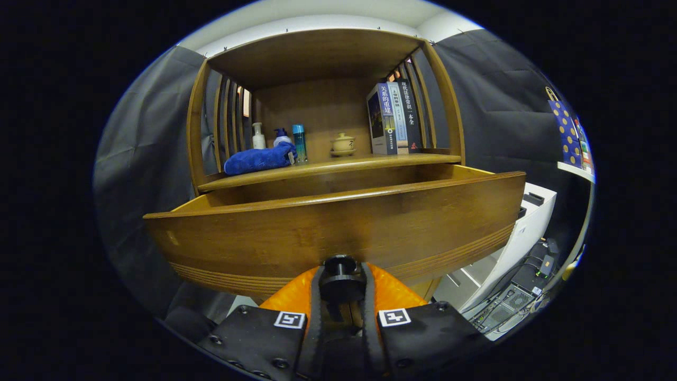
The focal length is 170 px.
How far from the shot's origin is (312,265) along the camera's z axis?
0.147 meters

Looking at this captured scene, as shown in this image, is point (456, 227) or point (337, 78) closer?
point (456, 227)

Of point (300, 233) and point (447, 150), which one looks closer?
point (300, 233)

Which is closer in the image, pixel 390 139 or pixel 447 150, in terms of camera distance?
pixel 447 150

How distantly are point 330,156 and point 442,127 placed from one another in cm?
75.4

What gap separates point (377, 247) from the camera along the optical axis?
5.88 inches

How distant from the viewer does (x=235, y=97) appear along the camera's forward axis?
0.392 m

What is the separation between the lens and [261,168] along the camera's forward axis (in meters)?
0.384

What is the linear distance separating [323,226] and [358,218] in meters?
0.029

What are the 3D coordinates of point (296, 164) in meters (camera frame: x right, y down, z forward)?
(-0.118, -0.095, 0.421)

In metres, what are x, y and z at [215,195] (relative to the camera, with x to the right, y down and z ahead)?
(-0.274, -0.005, 0.299)

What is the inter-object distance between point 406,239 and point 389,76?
2.424ft

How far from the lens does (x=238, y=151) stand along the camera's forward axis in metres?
0.462

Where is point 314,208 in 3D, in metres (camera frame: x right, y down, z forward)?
(-0.022, 0.010, 0.133)

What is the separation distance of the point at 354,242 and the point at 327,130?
0.580 metres

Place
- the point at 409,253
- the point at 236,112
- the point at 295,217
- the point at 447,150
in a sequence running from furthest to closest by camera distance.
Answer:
1. the point at 236,112
2. the point at 447,150
3. the point at 409,253
4. the point at 295,217

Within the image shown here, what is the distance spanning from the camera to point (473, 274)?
0.399m

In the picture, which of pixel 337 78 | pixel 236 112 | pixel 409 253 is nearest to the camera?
pixel 409 253

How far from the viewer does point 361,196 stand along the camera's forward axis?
0.135m

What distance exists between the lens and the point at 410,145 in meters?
0.453

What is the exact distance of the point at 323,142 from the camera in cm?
62.6

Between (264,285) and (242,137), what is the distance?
53.9 cm

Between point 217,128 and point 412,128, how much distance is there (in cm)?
54.9
